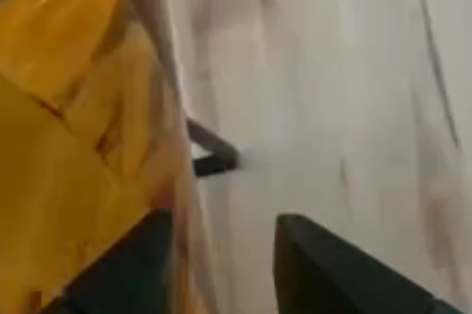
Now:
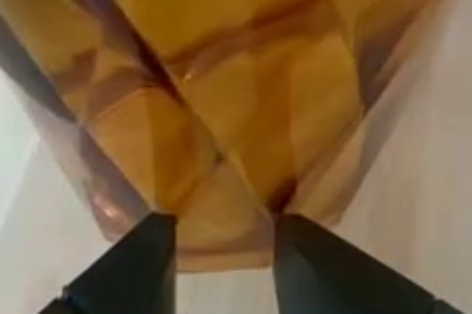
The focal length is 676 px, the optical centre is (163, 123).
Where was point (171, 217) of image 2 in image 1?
moved
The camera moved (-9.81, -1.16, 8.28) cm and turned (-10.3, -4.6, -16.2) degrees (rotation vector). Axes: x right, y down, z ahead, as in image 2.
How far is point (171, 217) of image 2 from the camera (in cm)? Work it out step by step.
In image 1: it moved, so can't triangulate
Depth by eye ≈ 10.5 cm
